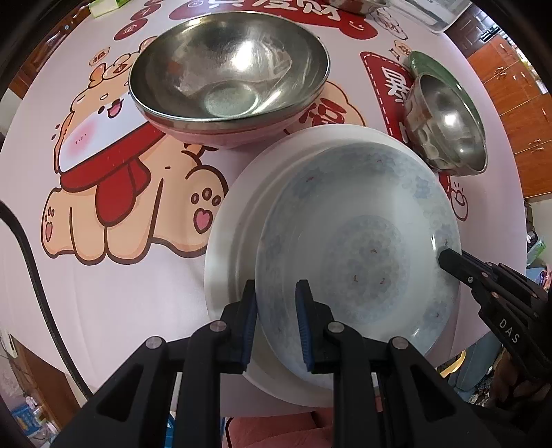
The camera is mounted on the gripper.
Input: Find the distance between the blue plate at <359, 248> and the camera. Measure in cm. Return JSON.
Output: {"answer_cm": 14.4}
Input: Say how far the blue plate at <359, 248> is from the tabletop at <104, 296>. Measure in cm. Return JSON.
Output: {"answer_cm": 20.4}
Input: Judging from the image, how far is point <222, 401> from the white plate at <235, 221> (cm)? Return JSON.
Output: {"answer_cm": 14.8}
